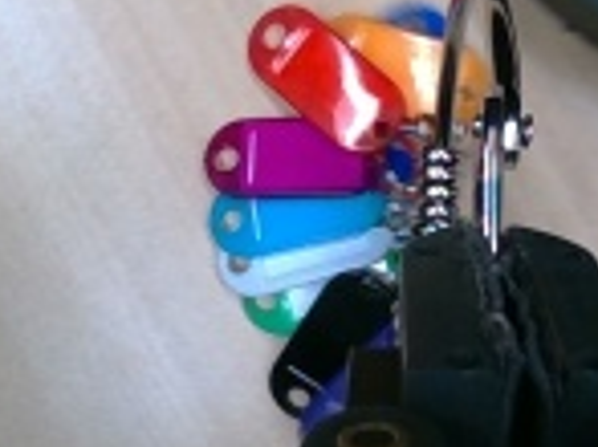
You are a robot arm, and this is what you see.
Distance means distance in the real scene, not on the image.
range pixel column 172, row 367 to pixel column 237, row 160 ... 6.2 cm
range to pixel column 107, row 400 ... 25.5 cm
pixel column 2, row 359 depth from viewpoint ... 25.7 cm
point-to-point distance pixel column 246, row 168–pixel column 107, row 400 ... 7.7 cm
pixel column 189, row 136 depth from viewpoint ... 24.7 cm
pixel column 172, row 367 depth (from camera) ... 25.2 cm
